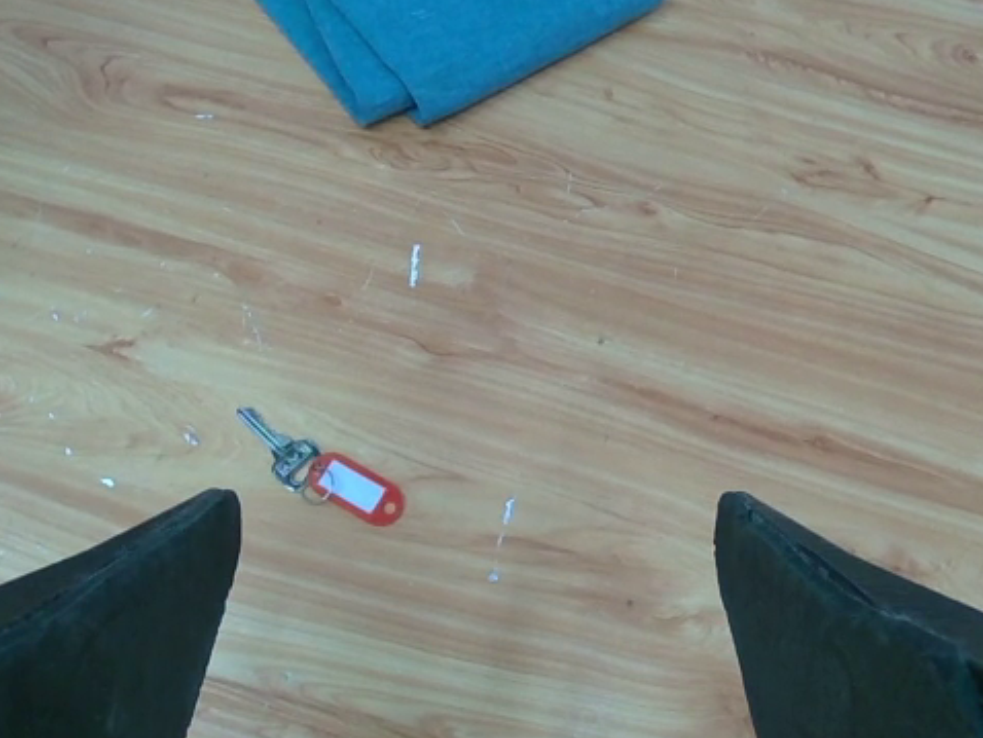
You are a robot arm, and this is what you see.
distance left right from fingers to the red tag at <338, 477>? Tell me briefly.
Approximately 7.5 centimeters left.
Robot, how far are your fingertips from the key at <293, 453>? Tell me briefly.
approx 25.9 centimeters
